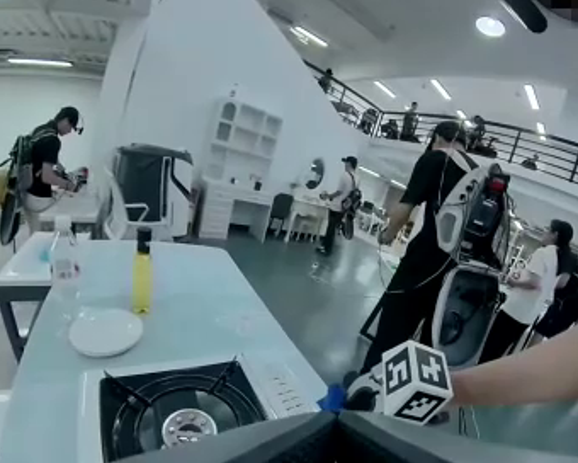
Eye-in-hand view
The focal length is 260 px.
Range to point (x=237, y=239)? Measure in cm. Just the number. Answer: 382.8
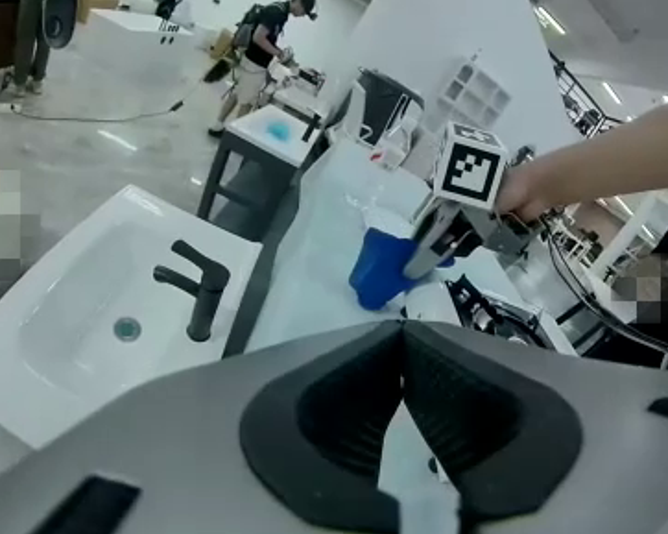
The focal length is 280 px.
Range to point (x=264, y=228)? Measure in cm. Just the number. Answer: 160.4
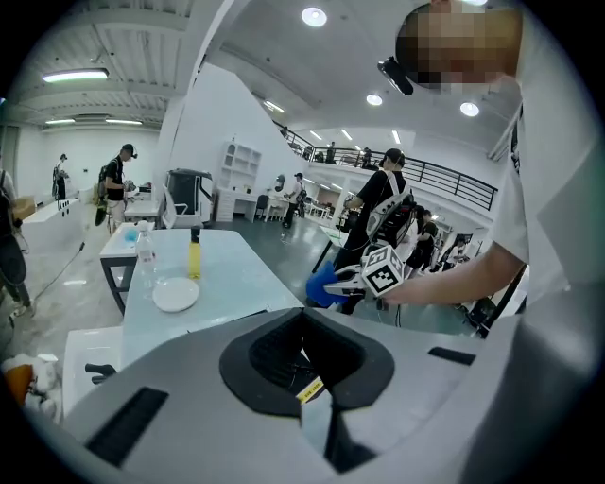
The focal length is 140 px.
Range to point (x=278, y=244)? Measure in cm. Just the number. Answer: 298.7
